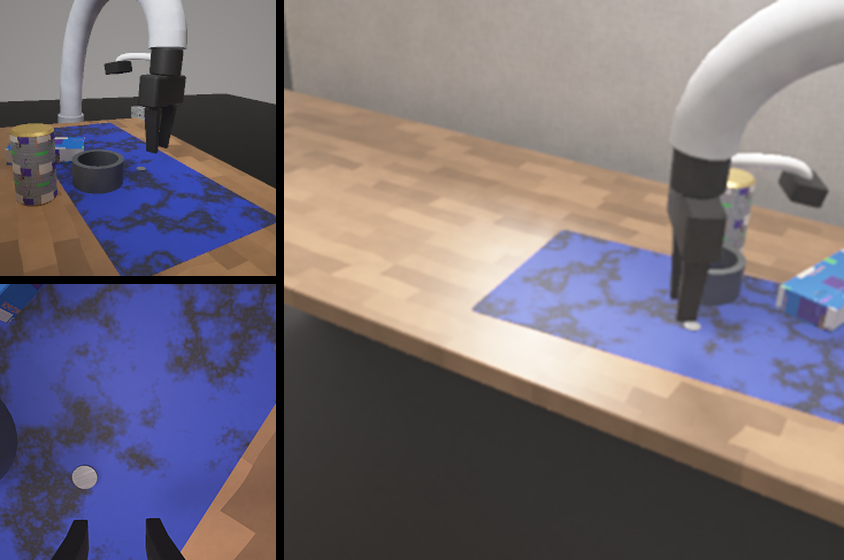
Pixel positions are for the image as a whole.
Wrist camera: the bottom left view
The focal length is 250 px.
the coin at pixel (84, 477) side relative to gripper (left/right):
left
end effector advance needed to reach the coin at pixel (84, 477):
4.3 cm
